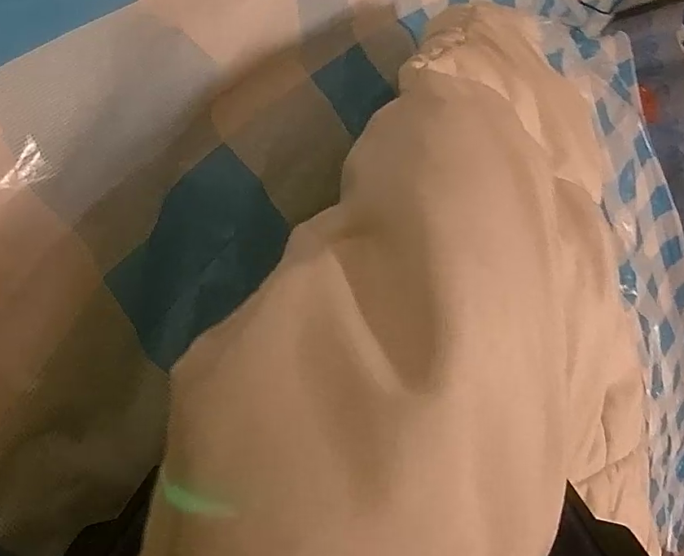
Query: What depth does the camera see the spot at pixel x=663, y=54 at?
Result: 818 millimeters
Query: Depth difference? the spot at pixel x=391, y=8 vs. the spot at pixel x=54, y=470.
Result: 120 millimeters
Query: Depth of the spot at pixel x=247, y=87 from the viewer?
Result: 129 millimeters
Query: Estimate, in the real 3D scene, the distance from the spot at pixel x=54, y=470 to the spot at pixel x=397, y=6.
Result: 226 millimeters
Query: Please determine how far apart the spot at pixel x=391, y=8 and the spot at pixel x=138, y=21 are.
Result: 146 millimeters
